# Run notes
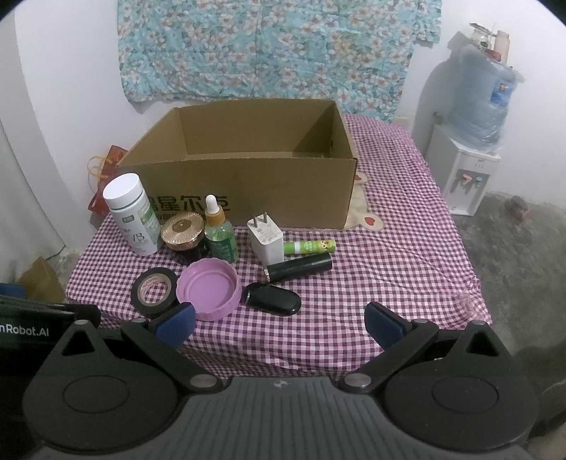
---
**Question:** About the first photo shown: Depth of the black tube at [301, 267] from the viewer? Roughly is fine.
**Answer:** About 288mm.

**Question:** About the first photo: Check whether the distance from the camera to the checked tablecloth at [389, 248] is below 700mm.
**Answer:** Yes

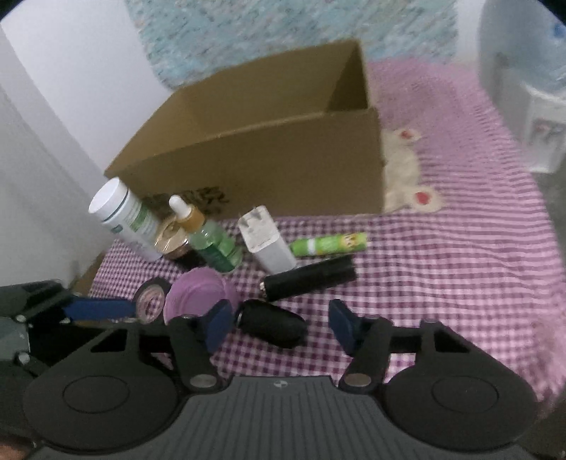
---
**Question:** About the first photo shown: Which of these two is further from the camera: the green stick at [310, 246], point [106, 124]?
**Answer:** Looks like point [106, 124].

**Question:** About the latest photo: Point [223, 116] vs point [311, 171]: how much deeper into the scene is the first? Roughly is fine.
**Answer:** Around 195mm, I think.

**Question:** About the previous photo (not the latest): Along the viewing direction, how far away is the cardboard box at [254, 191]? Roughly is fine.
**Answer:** It's 307mm away.

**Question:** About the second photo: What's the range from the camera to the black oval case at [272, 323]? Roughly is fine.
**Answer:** Somewhere near 193mm.

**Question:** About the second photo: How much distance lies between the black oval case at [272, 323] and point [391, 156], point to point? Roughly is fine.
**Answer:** About 219mm.

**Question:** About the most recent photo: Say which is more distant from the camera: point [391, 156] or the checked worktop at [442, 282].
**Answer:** It's point [391, 156].

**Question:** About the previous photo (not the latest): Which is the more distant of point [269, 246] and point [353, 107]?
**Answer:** Point [353, 107] is the more distant one.

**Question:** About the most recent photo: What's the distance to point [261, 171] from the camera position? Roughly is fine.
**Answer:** About 219mm.

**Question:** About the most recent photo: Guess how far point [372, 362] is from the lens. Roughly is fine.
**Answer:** Estimated at 63mm.

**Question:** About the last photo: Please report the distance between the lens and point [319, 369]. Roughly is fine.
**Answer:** Roughly 175mm from the viewpoint.

